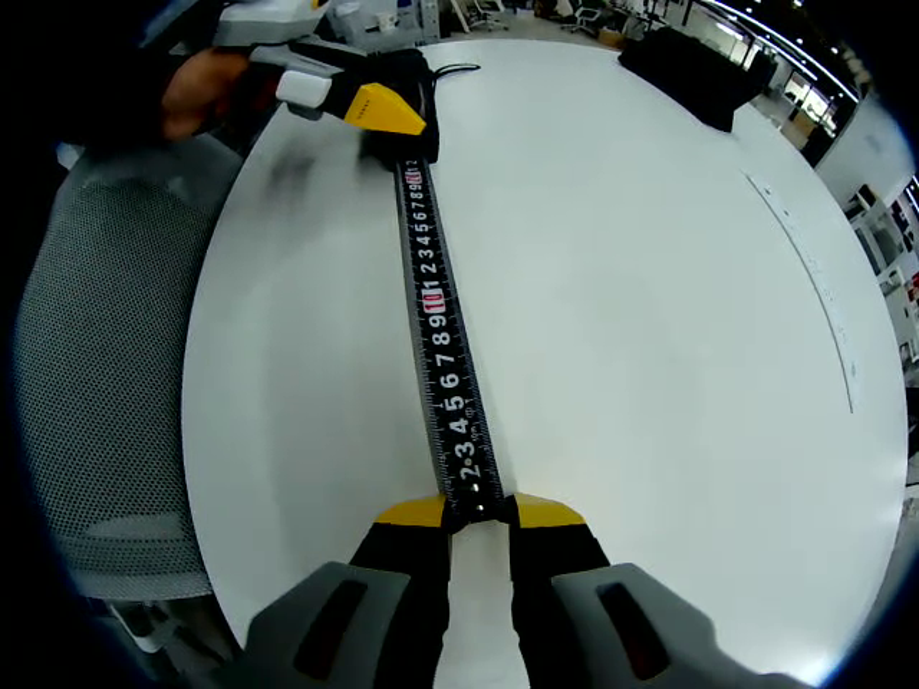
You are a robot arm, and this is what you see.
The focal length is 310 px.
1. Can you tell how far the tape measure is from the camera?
~12.4cm
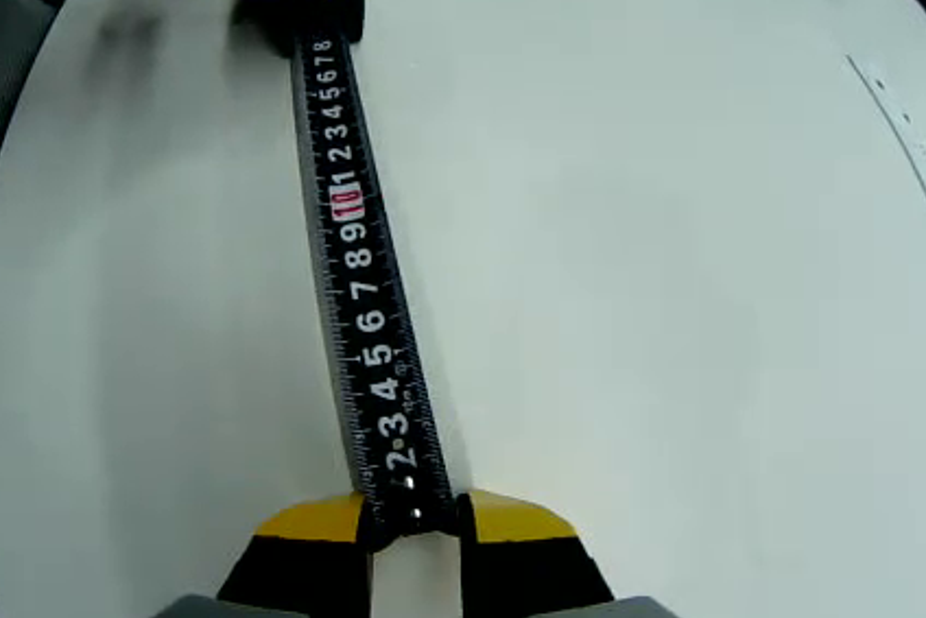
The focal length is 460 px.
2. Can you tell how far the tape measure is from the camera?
~12.6cm
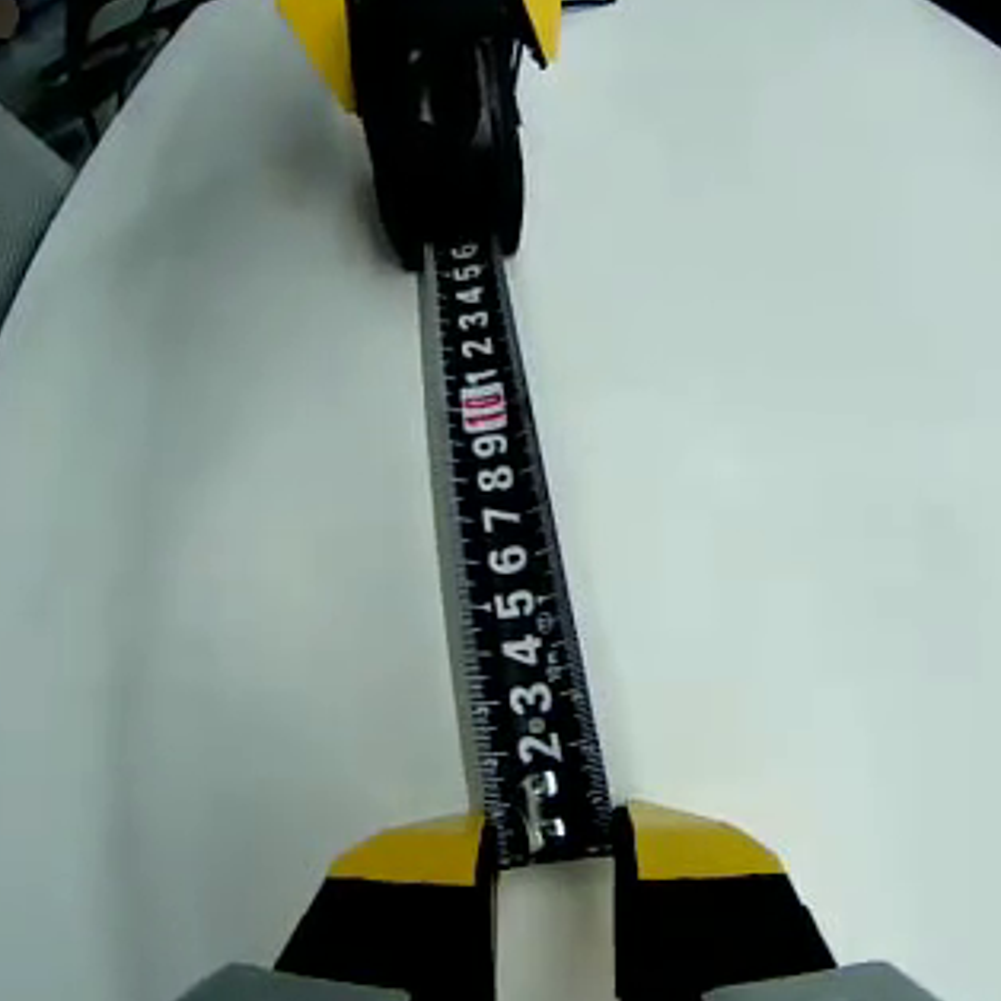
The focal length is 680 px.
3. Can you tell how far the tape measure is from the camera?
~13.1cm
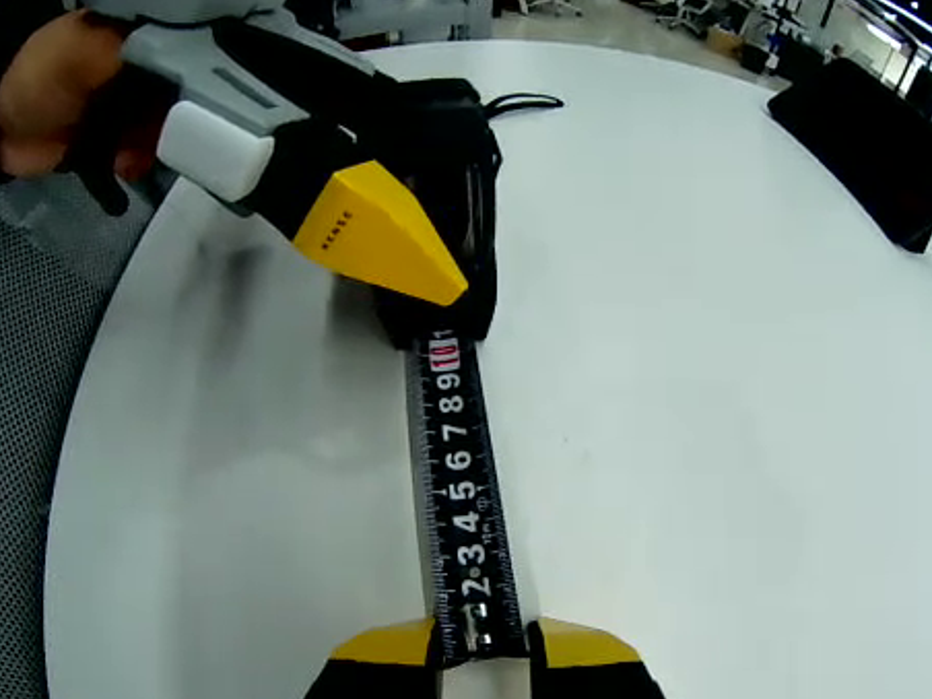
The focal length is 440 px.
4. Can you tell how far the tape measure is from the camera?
~12.7cm
